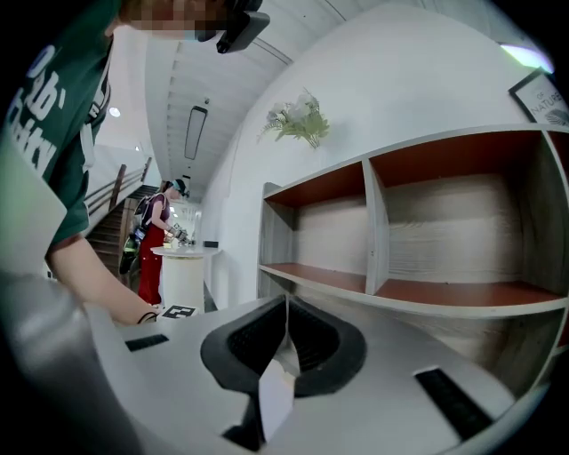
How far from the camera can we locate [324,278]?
268 mm

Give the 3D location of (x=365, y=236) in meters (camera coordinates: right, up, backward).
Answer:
(0.198, -0.021, -0.307)

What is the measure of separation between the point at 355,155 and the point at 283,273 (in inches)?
15.69

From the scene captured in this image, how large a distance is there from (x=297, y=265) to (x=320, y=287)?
0.205 meters

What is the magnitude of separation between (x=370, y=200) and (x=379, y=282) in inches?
5.46

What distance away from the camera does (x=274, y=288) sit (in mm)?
438

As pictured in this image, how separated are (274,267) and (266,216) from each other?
0.178m

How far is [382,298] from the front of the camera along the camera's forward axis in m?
0.152

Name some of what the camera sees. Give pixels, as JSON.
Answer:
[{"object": "plant", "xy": [298, 120]}]

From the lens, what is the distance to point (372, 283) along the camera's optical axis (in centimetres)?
17.6

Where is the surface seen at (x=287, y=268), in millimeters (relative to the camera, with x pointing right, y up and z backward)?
(3, -115, -372)

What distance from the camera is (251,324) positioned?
0.213 ft

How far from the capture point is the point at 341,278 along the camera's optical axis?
0.268 meters

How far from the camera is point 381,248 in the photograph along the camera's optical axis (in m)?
0.206

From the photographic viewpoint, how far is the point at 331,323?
62 mm
